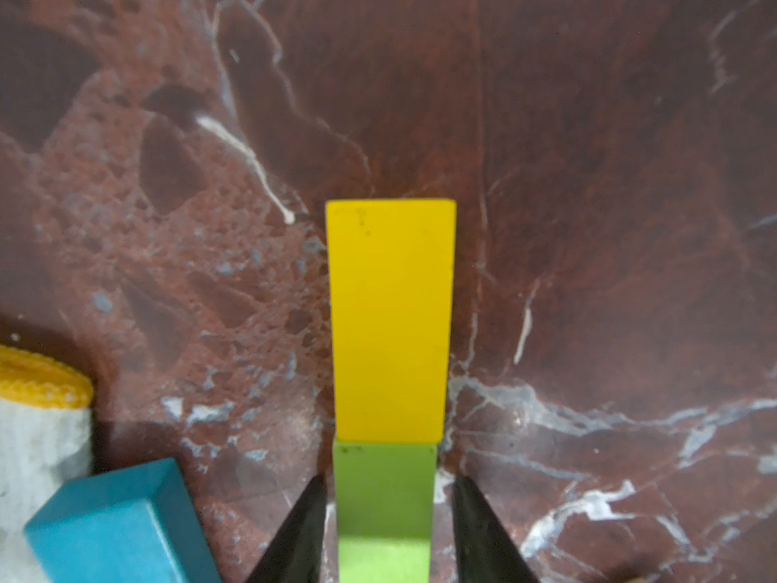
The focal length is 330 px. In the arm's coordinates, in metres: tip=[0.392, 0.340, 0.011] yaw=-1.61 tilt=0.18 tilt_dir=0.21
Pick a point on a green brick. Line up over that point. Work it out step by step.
Green brick: at (384, 476)
Spot straight below the gripper: (390, 489)
Gap right in the picture ≈ -0.002 m
Gap up in the picture ≈ 0.016 m
Picture right, in the arm's axes = (cos(yaw), sin(yaw)) = (cos(-1.61), sin(-1.61)) = (-0.039, -0.999)
Picture up, in the arm's axes = (-sin(yaw), cos(yaw)) = (0.999, -0.039)
Move = gap right × picture right + gap up × picture up = -0.002 × (-0.039, -0.999) + 0.016 × (0.999, -0.039) = (0.016, 0.001) m
Target = tip + move = (0.392, 0.340) + (0.016, 0.001) = (0.408, 0.341) m
Length of the move = √(0.016² + 0.001²) = 0.016 m
Lined up already (within 0.02 m)? 0.016 < 0.02, so yes
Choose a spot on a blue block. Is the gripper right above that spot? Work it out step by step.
Blue block: at (116, 536)
Spot straight below the gripper: (390, 489)
Gap right in the picture ≈ -0.069 m
Gap up in the picture ≈ -0.003 m
Picture right, in the arm's axes = (cos(yaw), sin(yaw)) = (cos(-1.61), sin(-1.61)) = (-0.039, -0.999)
Picture up, in the arm's axes = (-sin(yaw), cos(yaw)) = (0.999, -0.039)
Move = gap right × picture right + gap up × picture up = -0.069 × (-0.039, -0.999) + (-0.003) × (0.999, -0.039) = (0.000, 0.069) m
Target = tip + move = (0.392, 0.340) + (0.000, 0.069) = (0.392, 0.409) m
Length of the move = √(0.000² + 0.069²) = 0.069 m
Lined up (within 0.02 m)? 0.069 ≥ 0.02, so no
